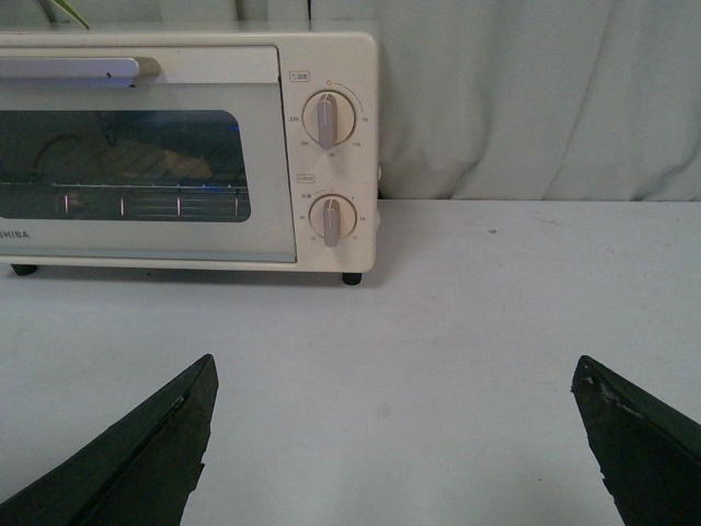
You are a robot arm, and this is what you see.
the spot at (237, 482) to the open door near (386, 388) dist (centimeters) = not in frame
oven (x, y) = (330, 236)
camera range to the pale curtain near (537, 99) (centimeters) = 47
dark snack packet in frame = N
